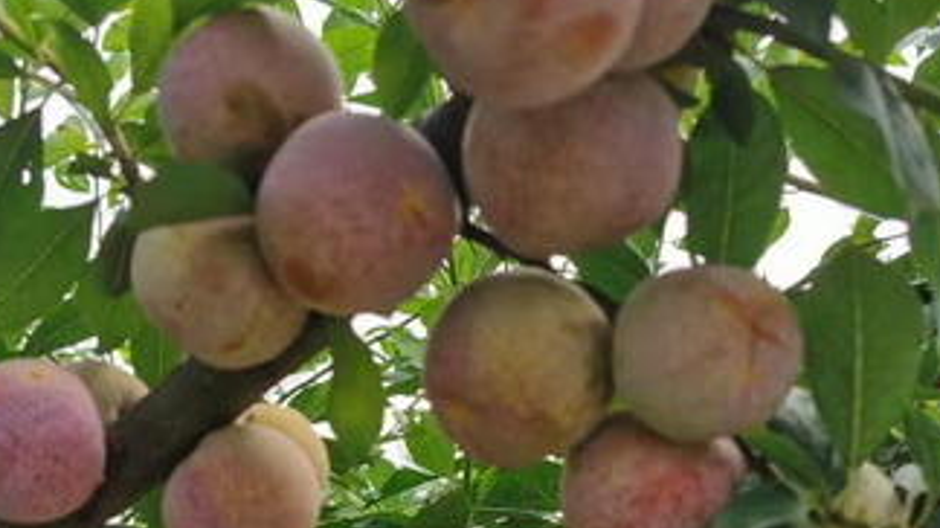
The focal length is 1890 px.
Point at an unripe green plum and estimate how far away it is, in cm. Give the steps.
Pixel: (517, 366)
Edge pixels: (477, 459), (558, 277)
Apparent span = √((558 - 477)² + (459 - 277)²) = 199 px
Actual span ≈ 5.2 cm
Distance from the camera = focal length × actual span / apparent span = 1890 × 5.2 / 199 = 49.4 cm
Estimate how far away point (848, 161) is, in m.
0.496
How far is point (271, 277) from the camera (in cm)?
49.3
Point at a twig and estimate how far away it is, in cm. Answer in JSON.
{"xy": [921, 97], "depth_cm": 46.9}
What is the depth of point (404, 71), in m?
0.534
